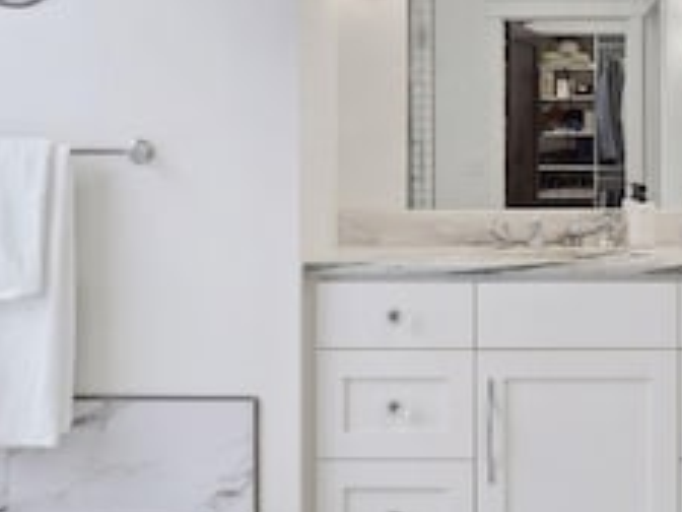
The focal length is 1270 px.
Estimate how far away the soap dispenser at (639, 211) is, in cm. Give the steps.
Opposite edges: (636, 181), (642, 248)
Real span: about 18.8 cm
Apparent span = sqrt((642 - 636)^2 + (248 - 181)^2) = 67 px
Distance = focal length * real span / apparent span = 1270 * 18.8 / 67 = 356.4 cm
